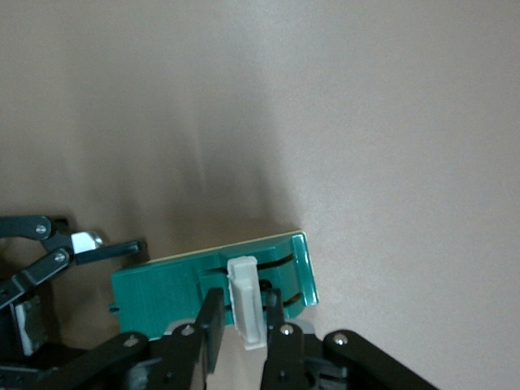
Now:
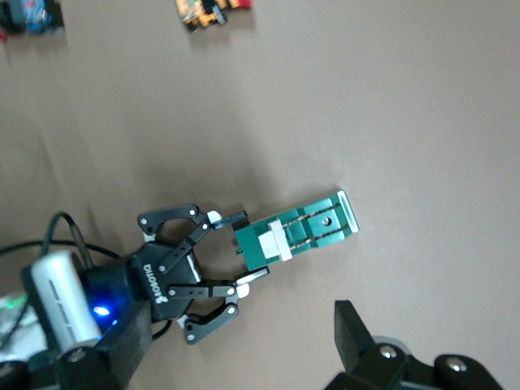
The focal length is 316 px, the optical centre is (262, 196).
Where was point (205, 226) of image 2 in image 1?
[60, 257]
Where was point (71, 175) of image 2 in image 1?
out of view
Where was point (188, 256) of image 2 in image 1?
[21, 305]
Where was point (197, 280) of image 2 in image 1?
[26, 352]
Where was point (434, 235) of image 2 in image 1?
[431, 324]
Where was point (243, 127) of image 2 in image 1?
[167, 109]
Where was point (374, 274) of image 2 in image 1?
hidden
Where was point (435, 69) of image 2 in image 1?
[466, 75]
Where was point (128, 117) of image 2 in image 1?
out of view
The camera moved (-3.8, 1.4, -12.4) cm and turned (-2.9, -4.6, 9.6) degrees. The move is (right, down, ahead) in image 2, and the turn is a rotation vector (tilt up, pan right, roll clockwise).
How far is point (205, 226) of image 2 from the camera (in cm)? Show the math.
Match in image 1: (60, 257)
Lens distortion: small
With the camera's turn undone = (60, 257) rotated by (2.9, 4.6, -9.6) degrees = (107, 267)
Shift in x = 107 - 205 = -98 px
Pixels from centre = 107 - 262 = -155 px
Depth = (focal length · move right - pixels from centre · move ahead) / shift = (316 · (-3.8) - (-155) · (-12.4)) / (-98) = (-1200.8 - 1922) / (-98) = -3122.8 / (-98) = 31.9 cm
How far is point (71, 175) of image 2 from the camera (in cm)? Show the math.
Match in image 1: out of view, so can't triangulate
Depth by eye ≈ 36.7 cm
